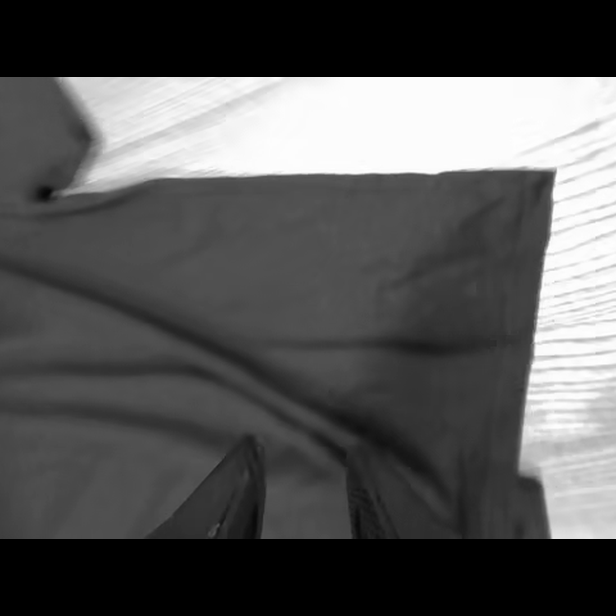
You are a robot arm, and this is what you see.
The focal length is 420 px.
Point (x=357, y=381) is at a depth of 30 centimeters.
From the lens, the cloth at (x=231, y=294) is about 32 centimeters away.
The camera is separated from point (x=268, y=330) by 31 centimeters.
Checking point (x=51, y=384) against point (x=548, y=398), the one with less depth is point (x=548, y=398).
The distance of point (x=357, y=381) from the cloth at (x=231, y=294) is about 12 centimeters.
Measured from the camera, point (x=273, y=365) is 31 centimeters away.
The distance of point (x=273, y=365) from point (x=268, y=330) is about 3 centimeters.
